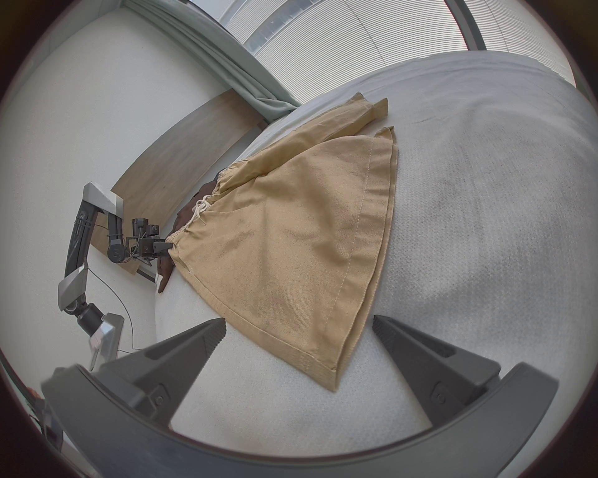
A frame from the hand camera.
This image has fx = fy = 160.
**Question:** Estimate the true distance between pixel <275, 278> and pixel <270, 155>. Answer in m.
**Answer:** 0.216 m

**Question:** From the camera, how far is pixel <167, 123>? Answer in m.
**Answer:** 0.732 m

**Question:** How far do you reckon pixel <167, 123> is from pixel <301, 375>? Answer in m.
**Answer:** 1.367 m

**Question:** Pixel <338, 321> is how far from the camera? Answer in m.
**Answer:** 0.082 m

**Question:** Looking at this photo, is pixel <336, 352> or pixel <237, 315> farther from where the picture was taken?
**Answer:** pixel <237, 315>

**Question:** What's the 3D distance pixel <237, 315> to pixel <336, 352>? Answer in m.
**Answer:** 0.094 m

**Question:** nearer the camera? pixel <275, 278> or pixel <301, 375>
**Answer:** pixel <301, 375>

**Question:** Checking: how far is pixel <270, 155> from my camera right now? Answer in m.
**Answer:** 0.253 m

